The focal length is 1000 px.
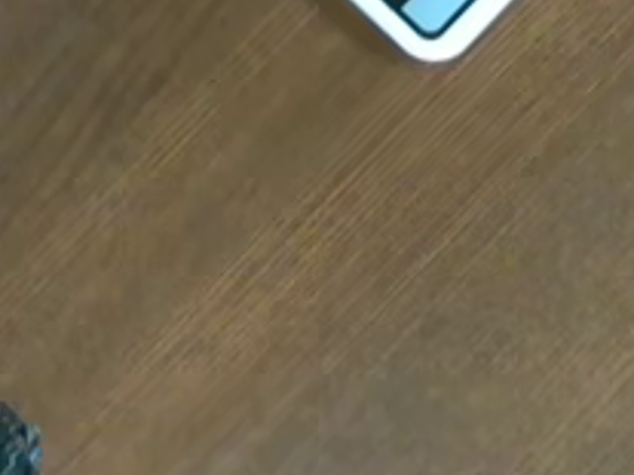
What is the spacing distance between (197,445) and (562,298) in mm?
121

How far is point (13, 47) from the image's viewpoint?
1.101 feet

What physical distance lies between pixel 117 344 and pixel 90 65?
88 mm

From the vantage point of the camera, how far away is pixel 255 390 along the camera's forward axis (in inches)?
12.65

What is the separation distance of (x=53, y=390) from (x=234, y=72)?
0.113 meters

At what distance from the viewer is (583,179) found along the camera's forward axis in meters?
0.297

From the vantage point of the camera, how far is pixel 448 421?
308 mm

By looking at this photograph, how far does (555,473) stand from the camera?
0.302 metres

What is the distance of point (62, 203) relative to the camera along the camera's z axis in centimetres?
33.3

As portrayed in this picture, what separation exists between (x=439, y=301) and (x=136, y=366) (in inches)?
3.78

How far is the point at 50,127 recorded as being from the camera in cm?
33.4

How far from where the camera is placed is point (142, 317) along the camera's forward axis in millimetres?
329

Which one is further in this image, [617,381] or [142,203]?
[142,203]

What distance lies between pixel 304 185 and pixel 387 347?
0.056m

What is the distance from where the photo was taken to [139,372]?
329 mm

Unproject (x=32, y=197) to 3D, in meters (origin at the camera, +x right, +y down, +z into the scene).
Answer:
(-0.087, -0.013, 0.335)

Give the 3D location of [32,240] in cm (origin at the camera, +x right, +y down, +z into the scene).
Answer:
(-8.7, 0.0, 33.6)

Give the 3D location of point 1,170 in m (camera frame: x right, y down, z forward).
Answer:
(-0.097, -0.022, 0.337)

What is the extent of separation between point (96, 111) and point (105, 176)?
0.021 metres

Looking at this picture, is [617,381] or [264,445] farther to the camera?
[264,445]
